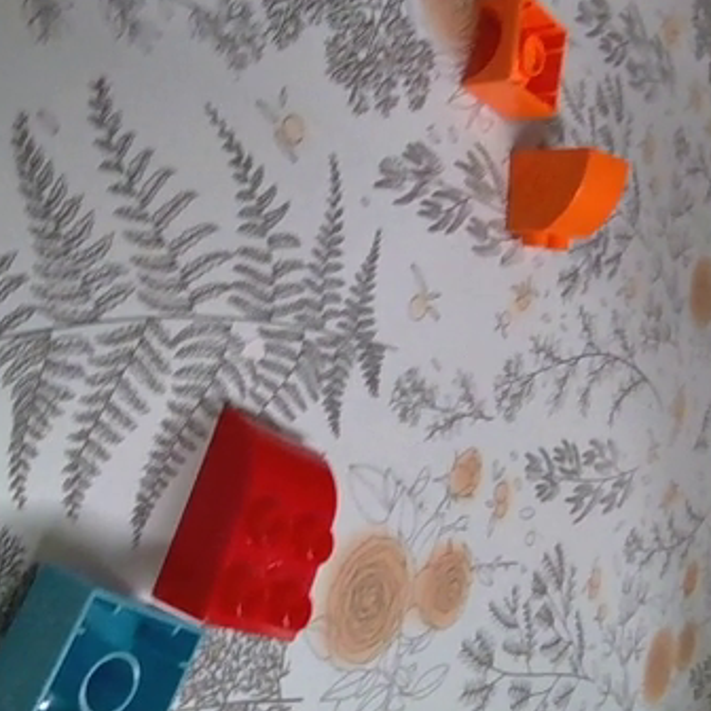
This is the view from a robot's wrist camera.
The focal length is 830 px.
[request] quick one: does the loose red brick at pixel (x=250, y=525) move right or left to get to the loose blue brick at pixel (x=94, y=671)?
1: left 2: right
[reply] 1
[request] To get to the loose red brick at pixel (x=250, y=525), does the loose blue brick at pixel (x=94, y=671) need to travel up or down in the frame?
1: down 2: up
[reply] 2
